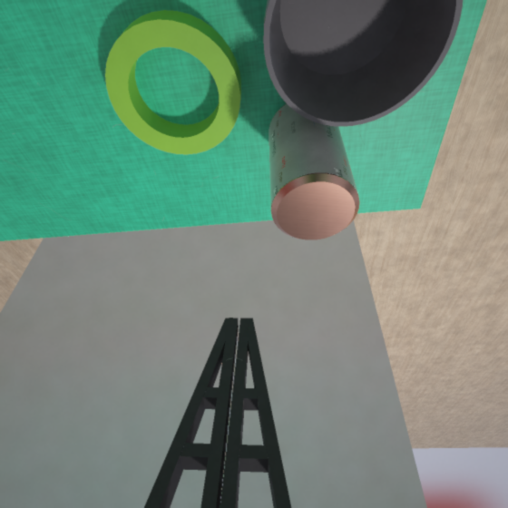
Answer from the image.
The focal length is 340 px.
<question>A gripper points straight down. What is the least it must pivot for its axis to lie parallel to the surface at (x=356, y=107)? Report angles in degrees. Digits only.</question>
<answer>3</answer>
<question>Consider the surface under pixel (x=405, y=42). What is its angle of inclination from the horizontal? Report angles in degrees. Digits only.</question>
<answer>76</answer>
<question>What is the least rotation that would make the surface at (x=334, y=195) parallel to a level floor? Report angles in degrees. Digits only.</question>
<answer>0</answer>
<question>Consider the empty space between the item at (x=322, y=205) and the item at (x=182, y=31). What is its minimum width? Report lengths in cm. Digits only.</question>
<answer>3</answer>
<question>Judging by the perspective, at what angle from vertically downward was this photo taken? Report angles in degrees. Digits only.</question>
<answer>49</answer>
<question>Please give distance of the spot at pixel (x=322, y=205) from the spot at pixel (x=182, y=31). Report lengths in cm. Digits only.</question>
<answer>17</answer>
